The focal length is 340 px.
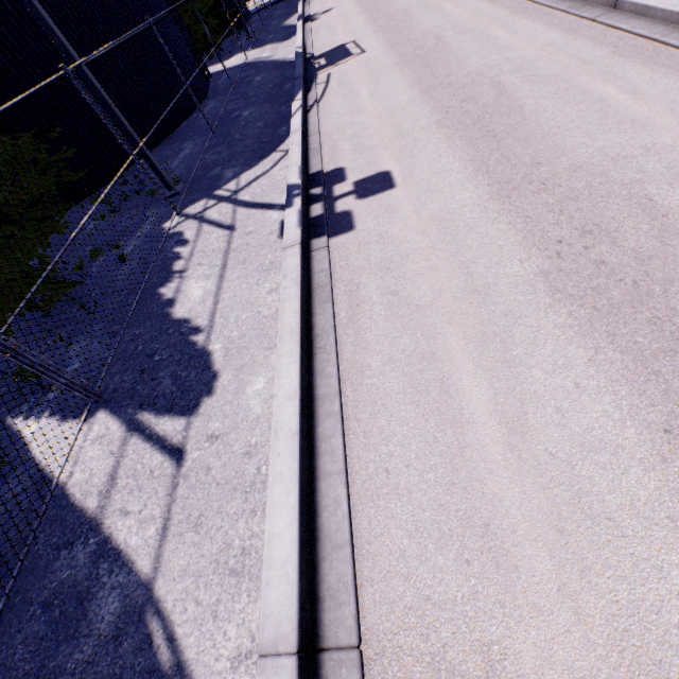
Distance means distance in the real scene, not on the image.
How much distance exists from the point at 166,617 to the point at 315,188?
7059 mm

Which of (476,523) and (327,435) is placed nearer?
(476,523)

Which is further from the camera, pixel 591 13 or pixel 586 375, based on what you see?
pixel 591 13

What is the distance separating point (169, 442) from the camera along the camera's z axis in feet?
15.0

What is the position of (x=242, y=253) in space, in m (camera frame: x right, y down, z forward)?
(-2.00, -1.79, 7.01)

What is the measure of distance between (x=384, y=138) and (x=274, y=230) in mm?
3251

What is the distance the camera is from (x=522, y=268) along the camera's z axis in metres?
4.16

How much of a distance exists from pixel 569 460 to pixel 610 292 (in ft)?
6.40

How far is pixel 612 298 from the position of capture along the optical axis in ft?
11.6

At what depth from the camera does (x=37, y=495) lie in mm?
4406

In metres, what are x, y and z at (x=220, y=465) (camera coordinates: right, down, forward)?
(-1.46, 1.54, 4.15)

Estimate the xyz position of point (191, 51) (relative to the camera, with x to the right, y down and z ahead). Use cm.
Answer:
(-665, -1294, 1525)

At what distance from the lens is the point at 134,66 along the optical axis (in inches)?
491

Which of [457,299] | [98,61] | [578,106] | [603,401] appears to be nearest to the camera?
[603,401]

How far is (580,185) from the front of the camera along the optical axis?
4.68 metres

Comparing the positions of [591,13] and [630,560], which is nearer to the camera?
[630,560]

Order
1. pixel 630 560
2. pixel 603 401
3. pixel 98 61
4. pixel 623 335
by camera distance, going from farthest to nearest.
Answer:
pixel 98 61 > pixel 623 335 > pixel 603 401 > pixel 630 560

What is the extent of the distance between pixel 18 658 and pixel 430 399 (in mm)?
4703

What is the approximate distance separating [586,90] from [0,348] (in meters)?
9.80

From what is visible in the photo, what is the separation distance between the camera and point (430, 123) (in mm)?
7246

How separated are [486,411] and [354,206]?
4.49 m

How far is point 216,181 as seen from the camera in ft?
30.3

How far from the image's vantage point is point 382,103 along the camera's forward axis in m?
8.79
